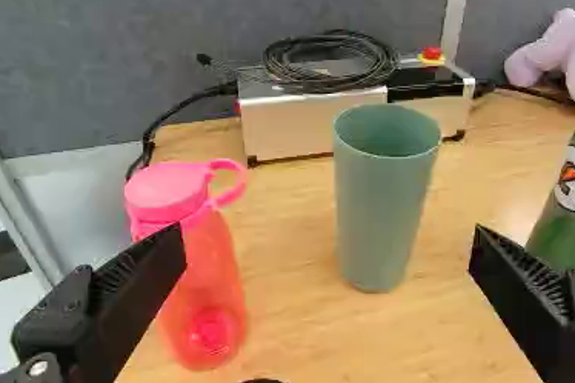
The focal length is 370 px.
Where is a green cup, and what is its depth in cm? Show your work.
Location: (385, 145)
Edges: (387, 105), (387, 289)
Size in the image = 289 − 105 = 184 px
True size ≈ 17.9 cm
Distance from the camera = focal length × true size ÷ size in the image = 370 × 17.9 ÷ 184 = 36.0 cm
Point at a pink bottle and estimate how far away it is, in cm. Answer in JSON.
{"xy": [200, 319], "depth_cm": 27.3}
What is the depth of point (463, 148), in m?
0.595
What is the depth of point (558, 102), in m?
0.738
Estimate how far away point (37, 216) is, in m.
0.710
